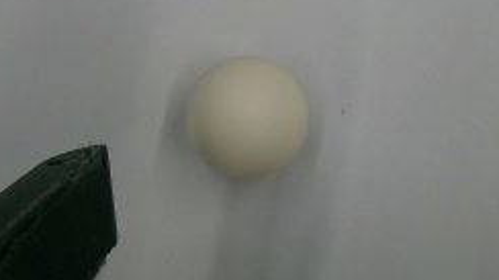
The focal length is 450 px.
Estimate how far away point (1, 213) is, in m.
0.07
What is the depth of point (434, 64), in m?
0.18
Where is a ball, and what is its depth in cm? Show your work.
Position in the image: (246, 115)
Edge pixels: (204, 73), (291, 160)
Apparent size = √((291 - 204)² + (160 - 73)²) = 123 px
Real size ≈ 3.9 cm
Depth = focal length · real size / apparent size = 450 · 3.9 / 123 = 14.3 cm
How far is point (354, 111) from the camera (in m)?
0.17
